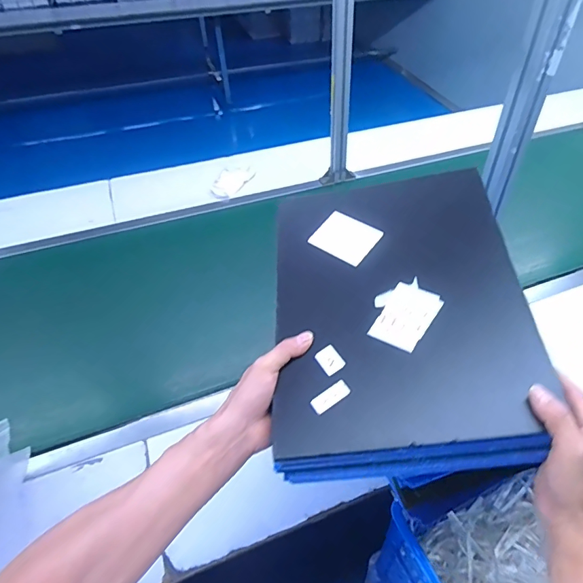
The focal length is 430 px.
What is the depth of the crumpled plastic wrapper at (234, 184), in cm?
141.8
